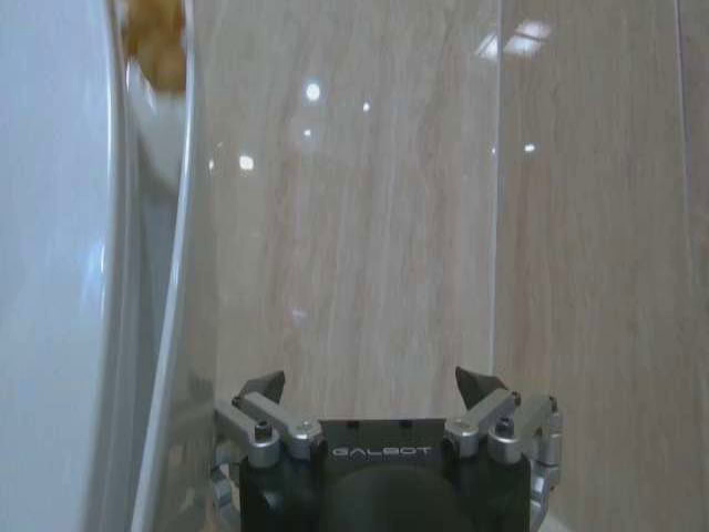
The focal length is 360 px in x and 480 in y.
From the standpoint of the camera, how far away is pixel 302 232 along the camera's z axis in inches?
19.31

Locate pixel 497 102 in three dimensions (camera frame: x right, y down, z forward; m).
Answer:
(0.221, -0.207, 0.575)

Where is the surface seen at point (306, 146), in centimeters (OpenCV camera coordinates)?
(-7.7, -13.6, 50.9)

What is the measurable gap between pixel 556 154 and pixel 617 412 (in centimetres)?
25.8

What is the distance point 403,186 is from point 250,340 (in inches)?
10.61

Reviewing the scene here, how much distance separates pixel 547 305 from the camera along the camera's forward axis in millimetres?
499

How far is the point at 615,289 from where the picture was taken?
40.4 cm

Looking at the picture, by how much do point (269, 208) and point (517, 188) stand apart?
0.365 meters

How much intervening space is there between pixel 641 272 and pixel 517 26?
1.237 ft

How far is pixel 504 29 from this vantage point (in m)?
0.593

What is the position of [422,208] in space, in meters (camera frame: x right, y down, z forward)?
(0.092, -0.072, 0.531)

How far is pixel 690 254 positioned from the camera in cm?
31.4

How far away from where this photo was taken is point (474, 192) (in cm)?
54.9

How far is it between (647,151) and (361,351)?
36.1cm

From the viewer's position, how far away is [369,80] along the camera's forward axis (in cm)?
54.4

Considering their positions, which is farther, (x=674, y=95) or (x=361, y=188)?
(x=361, y=188)

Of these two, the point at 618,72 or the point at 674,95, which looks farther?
the point at 618,72

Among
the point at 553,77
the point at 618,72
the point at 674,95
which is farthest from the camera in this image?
the point at 553,77

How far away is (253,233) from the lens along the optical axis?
0.477 meters

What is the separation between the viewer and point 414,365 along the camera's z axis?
0.498 m

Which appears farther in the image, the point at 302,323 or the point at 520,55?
the point at 520,55

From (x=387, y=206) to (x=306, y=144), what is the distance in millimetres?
133

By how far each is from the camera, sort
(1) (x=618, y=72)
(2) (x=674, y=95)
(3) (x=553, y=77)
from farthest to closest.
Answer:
(3) (x=553, y=77) > (1) (x=618, y=72) > (2) (x=674, y=95)
